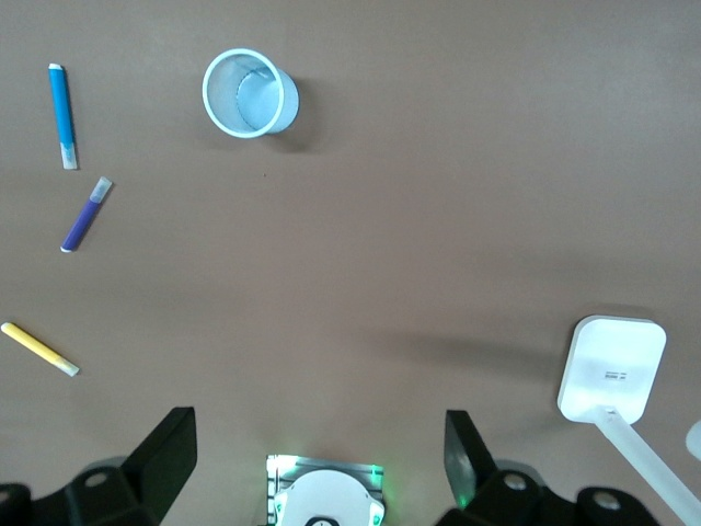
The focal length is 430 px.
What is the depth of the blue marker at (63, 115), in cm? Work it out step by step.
Real size ≈ 13.4 cm
Endpoints: (55, 64), (72, 169)
Size in the image = sqrt((72 - 55)^2 + (169 - 64)^2) = 106 px
Distance = focal length * real size / size in the image = 430 * 13.4 / 106 = 54.4 cm
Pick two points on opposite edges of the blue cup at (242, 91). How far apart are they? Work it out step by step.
Real size ≈ 10.5 cm
Endpoints: (209, 64), (285, 127)
Size in the image = sqrt((285 - 209)^2 + (127 - 64)^2) = 99 px
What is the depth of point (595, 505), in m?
0.09
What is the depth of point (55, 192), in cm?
60.7
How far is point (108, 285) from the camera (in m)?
0.64
